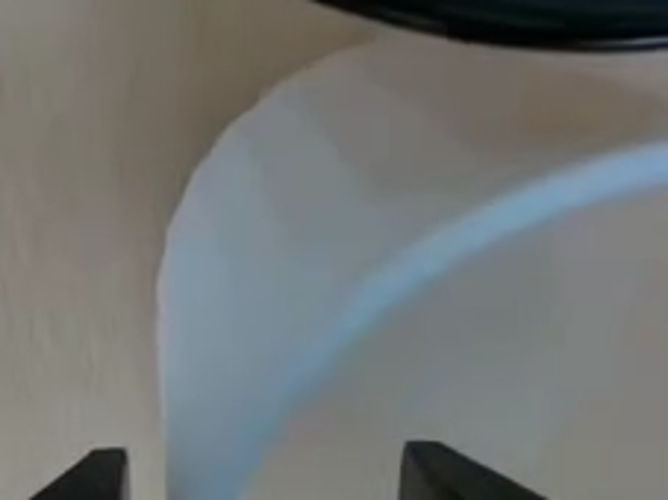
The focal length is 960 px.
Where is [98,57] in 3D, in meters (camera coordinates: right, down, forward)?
(-0.047, -0.039, 0.189)

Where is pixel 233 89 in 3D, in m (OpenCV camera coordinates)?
(-0.021, -0.032, 0.196)

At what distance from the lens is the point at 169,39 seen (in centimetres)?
19.1

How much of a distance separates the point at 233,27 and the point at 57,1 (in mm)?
35

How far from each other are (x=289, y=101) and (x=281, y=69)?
13mm

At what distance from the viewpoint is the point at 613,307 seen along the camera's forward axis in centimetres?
20.9

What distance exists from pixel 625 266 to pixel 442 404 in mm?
47

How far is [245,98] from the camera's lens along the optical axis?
7.76 inches

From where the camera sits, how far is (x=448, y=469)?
0.099 m

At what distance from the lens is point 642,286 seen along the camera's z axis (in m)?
0.206

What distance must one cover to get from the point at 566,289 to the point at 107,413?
0.104 m

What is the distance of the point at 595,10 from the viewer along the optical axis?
0.214 ft

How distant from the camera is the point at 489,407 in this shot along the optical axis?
216mm

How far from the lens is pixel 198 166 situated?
0.645 ft

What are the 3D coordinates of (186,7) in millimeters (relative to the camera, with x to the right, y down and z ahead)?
(-30, -48, 189)

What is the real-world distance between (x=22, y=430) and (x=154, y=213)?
61mm

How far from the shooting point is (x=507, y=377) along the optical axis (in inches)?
8.44
